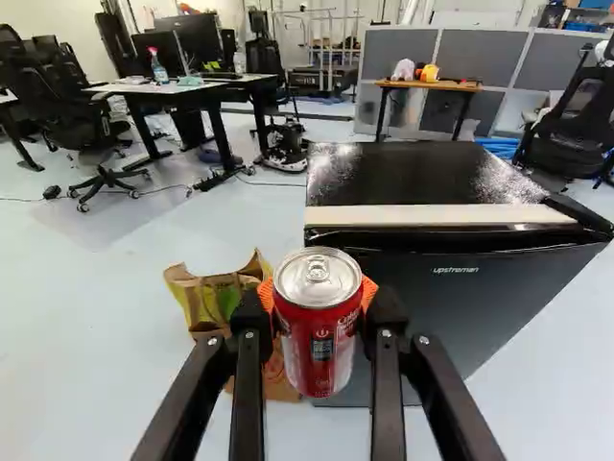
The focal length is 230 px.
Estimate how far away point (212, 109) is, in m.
1.817
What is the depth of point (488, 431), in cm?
8.2
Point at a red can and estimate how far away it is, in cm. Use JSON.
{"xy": [318, 336], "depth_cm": 14.4}
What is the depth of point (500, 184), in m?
0.448
